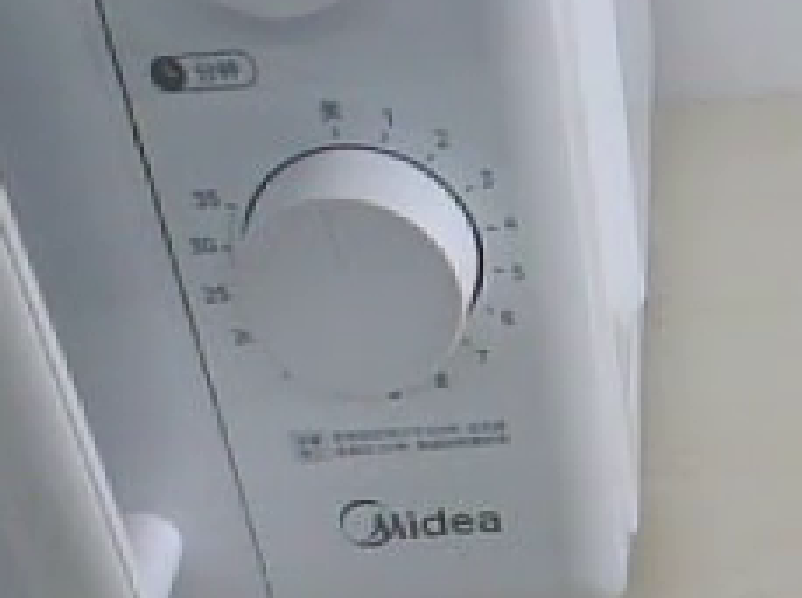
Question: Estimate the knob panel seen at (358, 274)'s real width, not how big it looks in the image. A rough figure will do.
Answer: ~2 in

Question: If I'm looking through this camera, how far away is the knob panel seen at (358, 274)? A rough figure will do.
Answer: ~13 in

